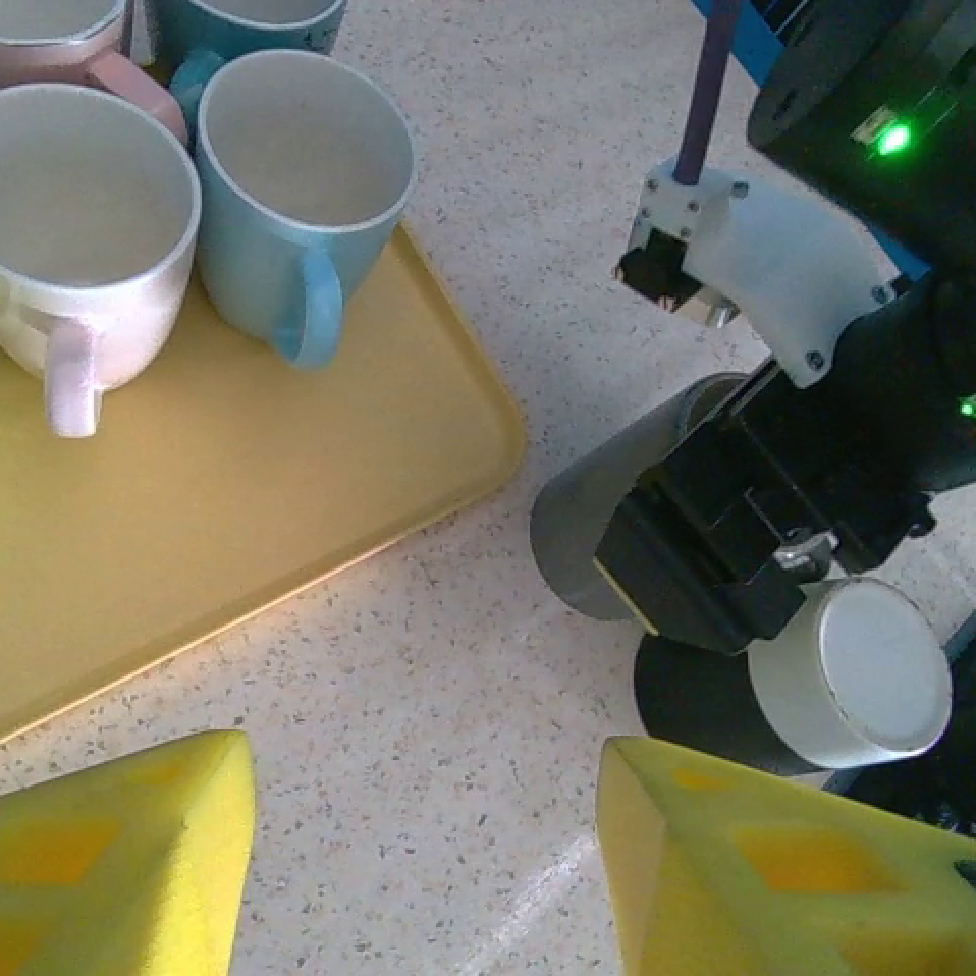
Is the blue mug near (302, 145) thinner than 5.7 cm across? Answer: No.
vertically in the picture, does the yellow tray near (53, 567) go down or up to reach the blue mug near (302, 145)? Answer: Up.
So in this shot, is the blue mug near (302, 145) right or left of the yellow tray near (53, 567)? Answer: Right.
